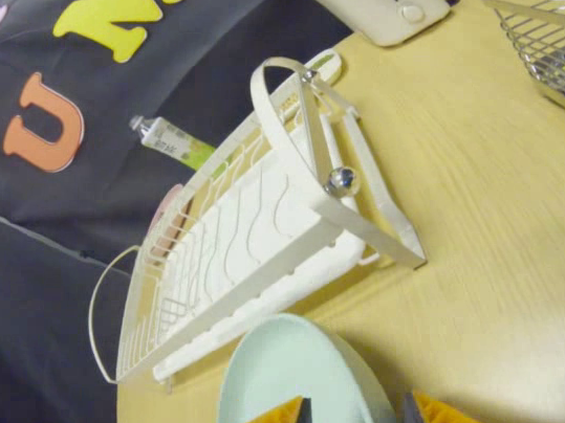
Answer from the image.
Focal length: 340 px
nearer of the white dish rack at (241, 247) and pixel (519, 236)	pixel (519, 236)
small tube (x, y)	(173, 139)
